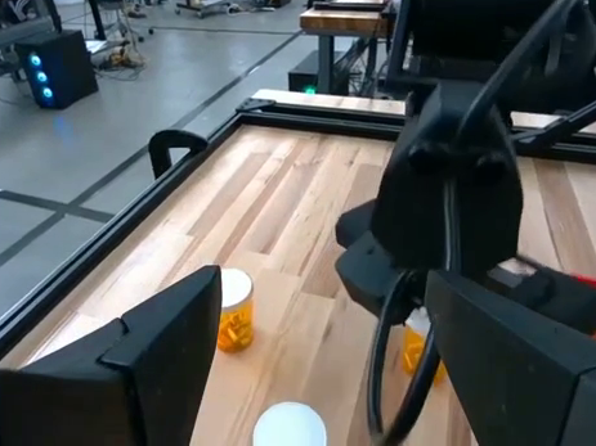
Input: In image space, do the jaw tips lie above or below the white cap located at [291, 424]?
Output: Above.
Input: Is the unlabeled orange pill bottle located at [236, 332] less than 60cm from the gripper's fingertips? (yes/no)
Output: Yes.
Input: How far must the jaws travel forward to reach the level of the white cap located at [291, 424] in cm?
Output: About 10.1cm.
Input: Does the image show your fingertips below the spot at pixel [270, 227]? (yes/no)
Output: Yes.
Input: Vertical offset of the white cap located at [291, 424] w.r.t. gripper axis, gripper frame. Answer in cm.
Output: Down: 15.2cm.
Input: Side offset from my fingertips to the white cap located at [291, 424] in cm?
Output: Left: 1.1cm.
